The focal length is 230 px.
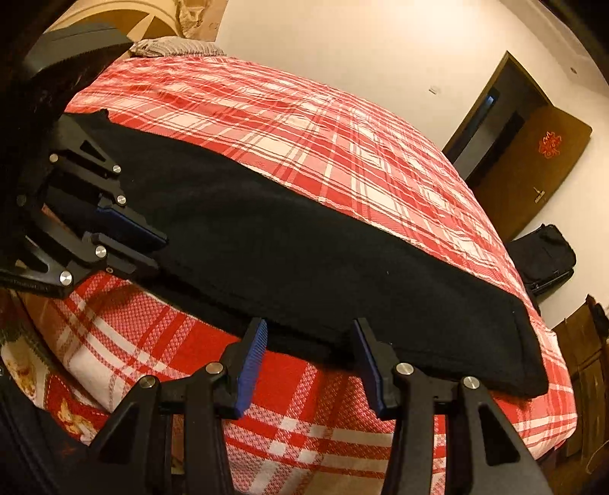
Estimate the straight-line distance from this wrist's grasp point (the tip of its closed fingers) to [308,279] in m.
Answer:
0.03

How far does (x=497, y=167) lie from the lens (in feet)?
6.38

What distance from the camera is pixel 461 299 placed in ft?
0.48

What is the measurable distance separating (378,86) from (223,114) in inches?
82.05

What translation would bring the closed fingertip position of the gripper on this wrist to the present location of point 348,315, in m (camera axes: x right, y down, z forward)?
(0.023, -0.006, 0.003)

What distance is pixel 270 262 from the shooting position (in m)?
0.15

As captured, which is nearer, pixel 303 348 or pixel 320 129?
pixel 303 348

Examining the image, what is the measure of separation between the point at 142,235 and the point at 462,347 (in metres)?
0.21

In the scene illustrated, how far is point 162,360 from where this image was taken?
10.2cm

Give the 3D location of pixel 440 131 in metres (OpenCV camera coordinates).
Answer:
(1.363, -1.323, 1.826)

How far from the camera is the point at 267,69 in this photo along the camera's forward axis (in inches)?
36.54

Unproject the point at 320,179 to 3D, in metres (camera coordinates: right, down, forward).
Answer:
(0.016, -0.099, 0.272)

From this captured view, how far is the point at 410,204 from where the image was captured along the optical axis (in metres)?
0.34

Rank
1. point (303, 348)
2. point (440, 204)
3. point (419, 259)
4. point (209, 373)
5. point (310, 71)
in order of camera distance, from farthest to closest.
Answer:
point (310, 71) > point (440, 204) > point (419, 259) > point (303, 348) > point (209, 373)

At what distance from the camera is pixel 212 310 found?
0.418 ft

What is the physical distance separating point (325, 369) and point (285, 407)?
3.0 cm

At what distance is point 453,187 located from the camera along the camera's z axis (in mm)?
581

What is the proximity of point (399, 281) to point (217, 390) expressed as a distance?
130mm

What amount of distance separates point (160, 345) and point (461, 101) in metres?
2.70

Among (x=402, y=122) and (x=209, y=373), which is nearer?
(x=209, y=373)

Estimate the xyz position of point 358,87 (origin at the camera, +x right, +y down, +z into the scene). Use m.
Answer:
(0.484, -1.638, 1.705)

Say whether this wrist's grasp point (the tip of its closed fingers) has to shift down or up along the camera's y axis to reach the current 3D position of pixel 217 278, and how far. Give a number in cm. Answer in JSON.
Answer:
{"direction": "up", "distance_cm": 2.7}

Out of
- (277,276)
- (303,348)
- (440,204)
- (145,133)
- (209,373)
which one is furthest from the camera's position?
(440,204)

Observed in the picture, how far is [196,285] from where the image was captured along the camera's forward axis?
0.13 metres

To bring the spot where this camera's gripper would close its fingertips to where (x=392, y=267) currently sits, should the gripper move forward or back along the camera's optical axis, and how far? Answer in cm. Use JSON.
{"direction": "forward", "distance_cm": 3.0}

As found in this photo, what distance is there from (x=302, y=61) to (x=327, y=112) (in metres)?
1.81

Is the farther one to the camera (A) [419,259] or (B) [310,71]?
(B) [310,71]
